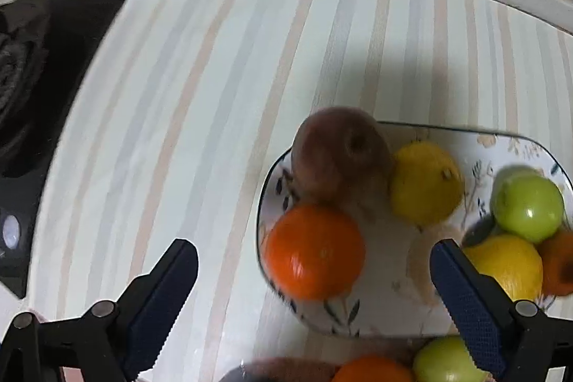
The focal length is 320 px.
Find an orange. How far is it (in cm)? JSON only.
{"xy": [314, 248], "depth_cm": 18.0}
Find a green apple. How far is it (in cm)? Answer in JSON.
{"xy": [444, 366], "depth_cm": 16.8}
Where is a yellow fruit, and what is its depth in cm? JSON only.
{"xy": [427, 180], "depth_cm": 18.9}
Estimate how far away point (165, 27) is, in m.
0.301
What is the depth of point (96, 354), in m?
0.050
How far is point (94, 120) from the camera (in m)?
0.272
